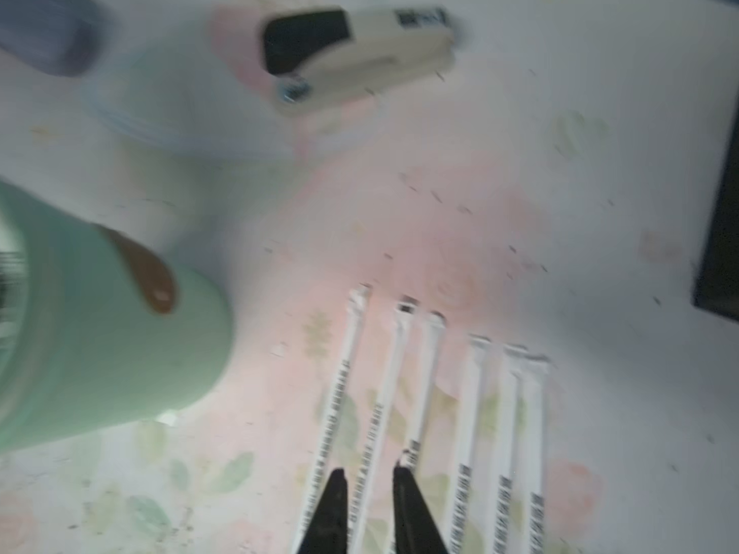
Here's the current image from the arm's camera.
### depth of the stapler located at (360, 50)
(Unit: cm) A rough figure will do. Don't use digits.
Twenty-seven centimetres.

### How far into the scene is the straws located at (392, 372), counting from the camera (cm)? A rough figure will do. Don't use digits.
Twenty-five centimetres.

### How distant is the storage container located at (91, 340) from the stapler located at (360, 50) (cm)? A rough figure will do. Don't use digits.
Twenty-five centimetres.

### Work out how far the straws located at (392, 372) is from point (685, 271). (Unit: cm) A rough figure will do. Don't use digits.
Twenty-three centimetres.

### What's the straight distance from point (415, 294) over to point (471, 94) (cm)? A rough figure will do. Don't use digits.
Seventeen centimetres.

